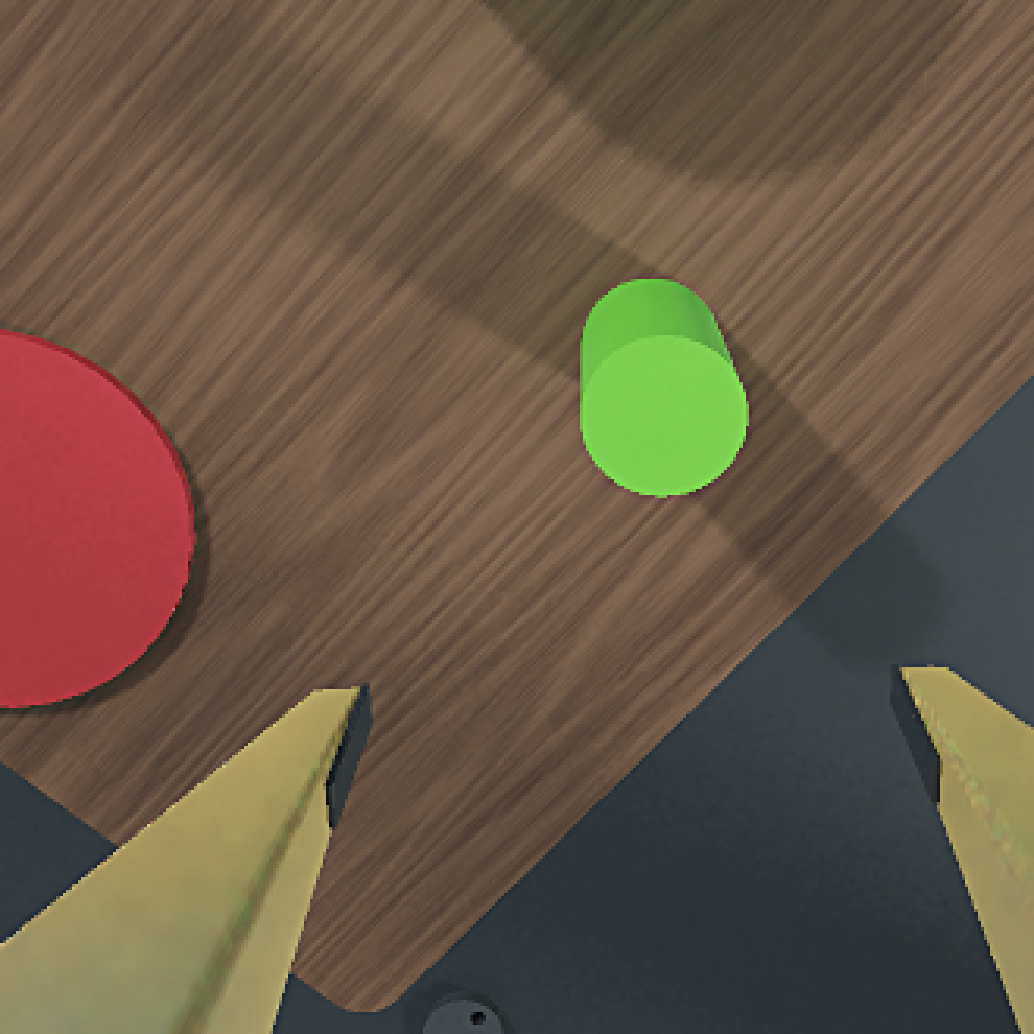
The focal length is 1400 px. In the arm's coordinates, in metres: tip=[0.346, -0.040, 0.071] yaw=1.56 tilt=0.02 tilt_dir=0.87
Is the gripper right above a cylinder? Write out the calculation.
Cylinder: pixel (659, 390)
Spot straight below the gripper: (614, 430)
Error right in the picture ~ 0.009 m
Error up in the picture ~ 0.008 m
Picture right, in the arm's axes = (cos(yaw), sin(yaw)) = (cos(1.56), sin(1.56)) = (0.011, 1.000)
Picture up, in the arm's axes = (-sin(yaw), cos(yaw)) = (-1.000, 0.011)
Move = error right * picture right + error up * picture up = 0.009 * (0.011, 1.000) + 0.008 * (-1.000, 0.011) = (-0.008, 0.009) m
New position = tip + move = (0.346, -0.040) + (-0.008, 0.009) = (0.338, -0.031) m
Length of the move = sqrt((-0.008)**2 + 0.009**2) = 0.012 m
Lined up (within 0.02 m)? 0.012 < 0.02, so yes
